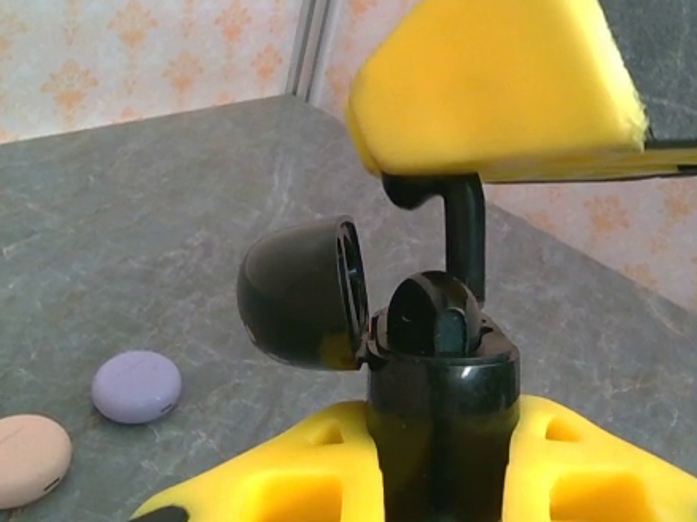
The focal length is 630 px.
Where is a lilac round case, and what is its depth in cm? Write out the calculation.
Location: (137, 387)
Edge pixels: (136, 350), (136, 424)
Size in pixels = 424 - 350 = 74 px
Actual size ≈ 4.7 cm
Distance from the camera = focal length * actual size / size in pixels = 630 * 4.7 / 74 = 40.0 cm
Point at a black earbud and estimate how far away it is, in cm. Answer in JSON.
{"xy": [463, 223], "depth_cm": 9.9}
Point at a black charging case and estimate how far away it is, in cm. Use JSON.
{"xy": [441, 436], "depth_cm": 7.4}
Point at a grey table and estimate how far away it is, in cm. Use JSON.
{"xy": [107, 239], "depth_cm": 50.7}
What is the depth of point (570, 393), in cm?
51.1
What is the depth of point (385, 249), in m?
0.619
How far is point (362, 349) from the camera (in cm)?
7.9
